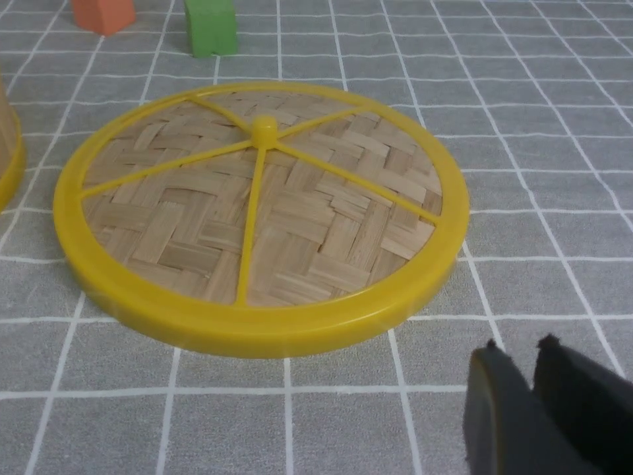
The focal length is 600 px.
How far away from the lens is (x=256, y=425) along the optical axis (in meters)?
0.246

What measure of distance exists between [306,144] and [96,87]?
0.196 meters

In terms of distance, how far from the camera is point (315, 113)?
383 mm

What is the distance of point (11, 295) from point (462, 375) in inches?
8.68

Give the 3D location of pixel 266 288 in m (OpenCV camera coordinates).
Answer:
(-0.023, 0.024, 0.274)

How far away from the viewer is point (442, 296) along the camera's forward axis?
30.3 cm

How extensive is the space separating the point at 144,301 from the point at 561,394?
20.0 cm

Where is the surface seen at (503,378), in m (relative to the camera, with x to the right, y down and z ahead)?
(0.033, 0.025, 0.108)

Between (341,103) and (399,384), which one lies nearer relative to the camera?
(399,384)

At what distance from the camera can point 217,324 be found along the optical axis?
261 millimetres

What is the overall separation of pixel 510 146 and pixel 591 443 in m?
0.333

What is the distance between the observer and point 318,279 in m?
0.280

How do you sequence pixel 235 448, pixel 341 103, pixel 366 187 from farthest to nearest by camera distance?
1. pixel 341 103
2. pixel 366 187
3. pixel 235 448

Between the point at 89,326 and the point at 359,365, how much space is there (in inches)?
5.07

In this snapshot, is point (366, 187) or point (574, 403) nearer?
point (574, 403)

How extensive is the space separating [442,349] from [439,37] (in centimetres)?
33.9

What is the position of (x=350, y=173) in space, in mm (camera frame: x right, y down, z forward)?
(19, -36, 338)

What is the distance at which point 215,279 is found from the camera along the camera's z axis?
27.6cm

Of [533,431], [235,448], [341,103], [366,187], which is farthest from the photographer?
[341,103]

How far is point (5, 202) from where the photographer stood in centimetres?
34.1

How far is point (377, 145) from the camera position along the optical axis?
1.185 feet

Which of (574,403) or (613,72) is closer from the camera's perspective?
(574,403)

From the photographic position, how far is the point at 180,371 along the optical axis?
0.861 feet
